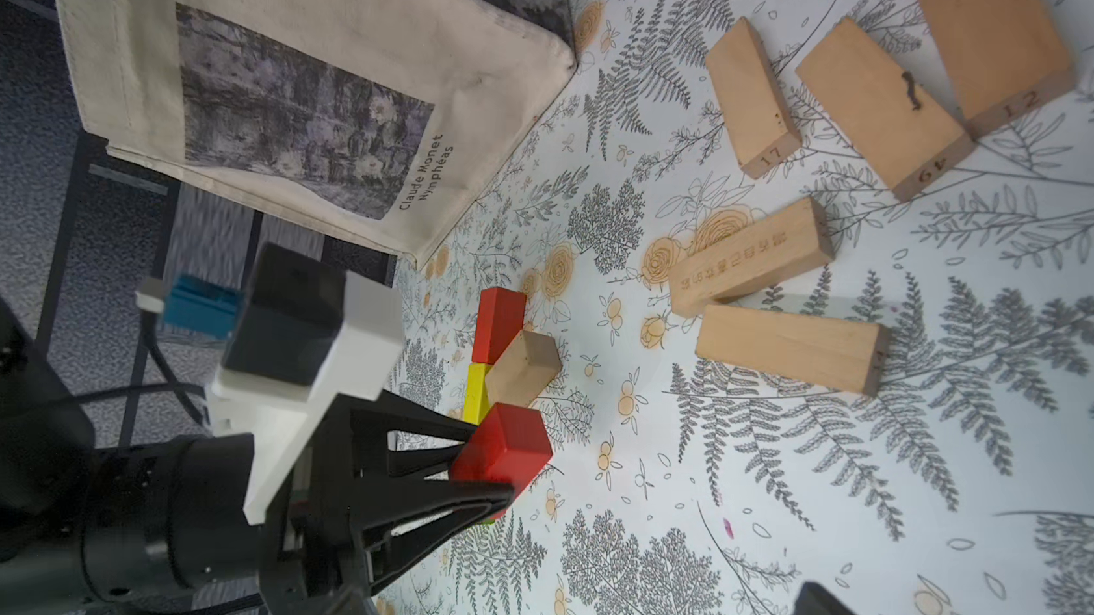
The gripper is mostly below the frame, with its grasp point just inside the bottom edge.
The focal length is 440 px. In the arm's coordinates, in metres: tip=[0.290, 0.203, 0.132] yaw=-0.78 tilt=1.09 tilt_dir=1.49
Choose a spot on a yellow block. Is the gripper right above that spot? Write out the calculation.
Yellow block: pixel (477, 392)
Where the gripper would land: (824, 559)
Error right in the picture ≈ -0.241 m
Error up in the picture ≈ 0.095 m
Picture right, in the arm's axes = (cos(yaw), sin(yaw)) = (cos(-0.78), sin(-0.78)) = (0.711, -0.703)
Picture up, in the arm's axes = (-sin(yaw), cos(yaw)) = (0.703, 0.711)
Move = error right * picture right + error up * picture up = -0.241 * (0.711, -0.703) + 0.095 * (0.703, 0.711) = (-0.105, 0.237) m
Goal = tip + move = (0.290, 0.203) + (-0.105, 0.237) = (0.185, 0.440) m
Length of the move = sqrt((-0.105)^2 + 0.237^2) = 0.259 m
Lined up (within 0.02 m)? 0.259 >= 0.02, so no
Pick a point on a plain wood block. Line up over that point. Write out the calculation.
Plain wood block: pixel (522, 366)
Where the gripper would land: (824, 559)
Error right in the picture ≈ -0.175 m
Error up in the picture ≈ 0.103 m
Picture right, in the arm's axes = (cos(yaw), sin(yaw)) = (cos(-0.78), sin(-0.78)) = (0.711, -0.703)
Picture up, in the arm's axes = (-sin(yaw), cos(yaw)) = (0.703, 0.711)
Move = error right * picture right + error up * picture up = -0.175 * (0.711, -0.703) + 0.103 * (0.703, 0.711) = (-0.052, 0.196) m
Goal = tip + move = (0.290, 0.203) + (-0.052, 0.196) = (0.238, 0.399) m
Length of the move = sqrt((-0.052)^2 + 0.196^2) = 0.203 m
Already lined up (within 0.02 m)? 0.203 >= 0.02, so no
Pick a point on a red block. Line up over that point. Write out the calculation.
Red block: pixel (498, 323)
Where the gripper would land: (824, 559)
Error right in the picture ≈ -0.223 m
Error up in the picture ≈ 0.147 m
Picture right, in the arm's axes = (cos(yaw), sin(yaw)) = (cos(-0.78), sin(-0.78)) = (0.711, -0.703)
Picture up, in the arm's axes = (-sin(yaw), cos(yaw)) = (0.703, 0.711)
Move = error right * picture right + error up * picture up = -0.223 * (0.711, -0.703) + 0.147 * (0.703, 0.711) = (-0.055, 0.261) m
Goal = tip + move = (0.290, 0.203) + (-0.055, 0.261) = (0.235, 0.464) m
Length of the move = sqrt((-0.055)^2 + 0.261^2) = 0.267 m
Already lined up (within 0.02 m)? 0.267 >= 0.02, so no
